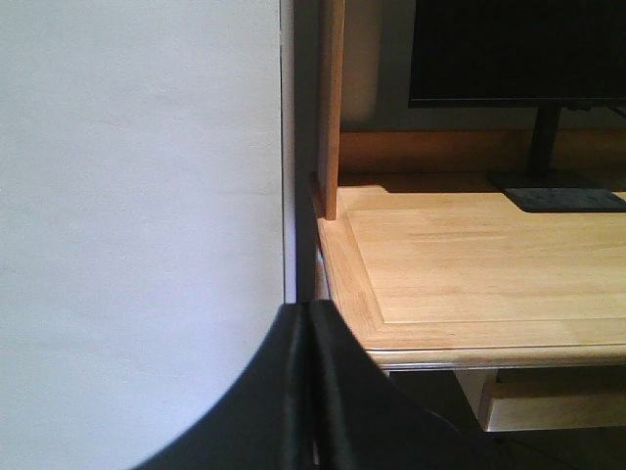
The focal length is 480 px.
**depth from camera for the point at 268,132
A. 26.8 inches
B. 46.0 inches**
A

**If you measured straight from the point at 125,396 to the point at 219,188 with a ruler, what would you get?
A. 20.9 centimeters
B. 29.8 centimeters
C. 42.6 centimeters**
C

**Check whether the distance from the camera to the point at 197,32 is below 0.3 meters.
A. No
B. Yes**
A

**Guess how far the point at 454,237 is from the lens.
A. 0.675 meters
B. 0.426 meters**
A

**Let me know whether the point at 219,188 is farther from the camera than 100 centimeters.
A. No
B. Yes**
A

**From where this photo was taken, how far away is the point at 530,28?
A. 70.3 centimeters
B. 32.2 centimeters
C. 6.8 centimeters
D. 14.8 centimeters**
A

